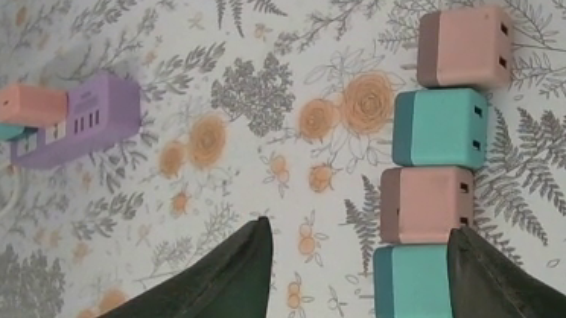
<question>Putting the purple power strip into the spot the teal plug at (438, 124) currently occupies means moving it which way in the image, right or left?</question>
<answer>right</answer>
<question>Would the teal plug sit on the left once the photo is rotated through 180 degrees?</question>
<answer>yes</answer>
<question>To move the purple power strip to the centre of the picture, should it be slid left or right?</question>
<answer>right</answer>
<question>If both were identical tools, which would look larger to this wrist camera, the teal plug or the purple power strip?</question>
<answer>the teal plug</answer>
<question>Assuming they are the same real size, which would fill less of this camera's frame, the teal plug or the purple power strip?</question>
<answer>the purple power strip</answer>
